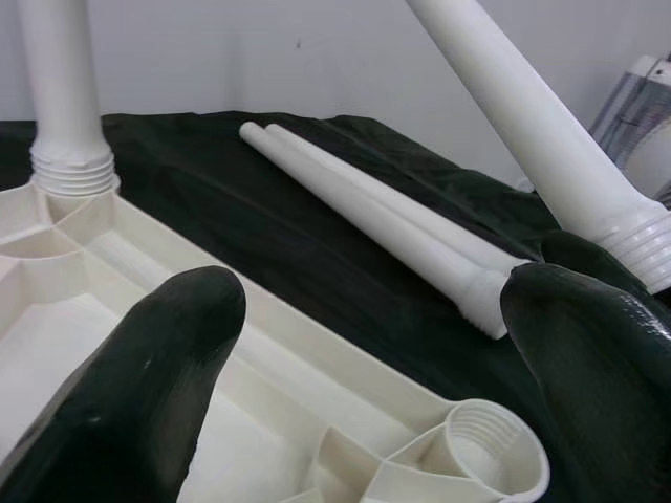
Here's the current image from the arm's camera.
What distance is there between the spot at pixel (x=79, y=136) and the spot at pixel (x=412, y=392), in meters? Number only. 0.289
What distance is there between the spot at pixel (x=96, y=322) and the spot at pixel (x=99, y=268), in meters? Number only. 0.033
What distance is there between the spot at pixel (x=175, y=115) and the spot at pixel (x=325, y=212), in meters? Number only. 0.275
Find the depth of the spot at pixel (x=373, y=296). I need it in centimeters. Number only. 32.6
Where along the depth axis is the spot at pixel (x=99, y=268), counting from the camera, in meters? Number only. 0.260
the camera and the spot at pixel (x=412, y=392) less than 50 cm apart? yes
